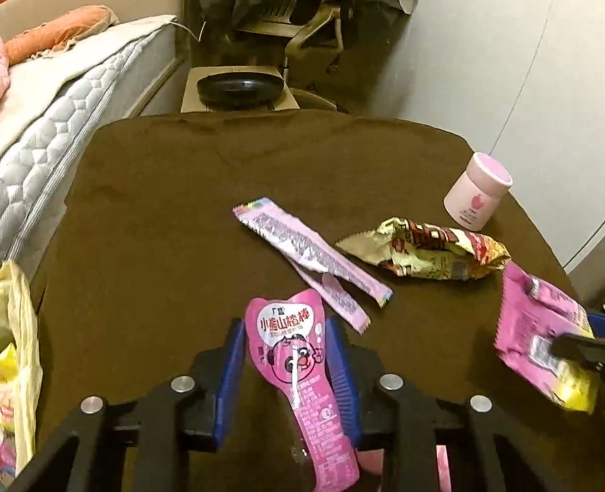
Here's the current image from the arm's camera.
Q: I want to know how far the pink-lidded jar at [478, 191] is from the camera. Use metres.
A: 0.256 meters
Q: When you look at this photo, can you tell me which of the two, the chair at [315, 31] or the bed at [58, 105], is positioned farther away from the camera that took it?
A: The chair
Q: distance from camera to the surface at [173, 242]? Use metres.
A: 0.191 meters
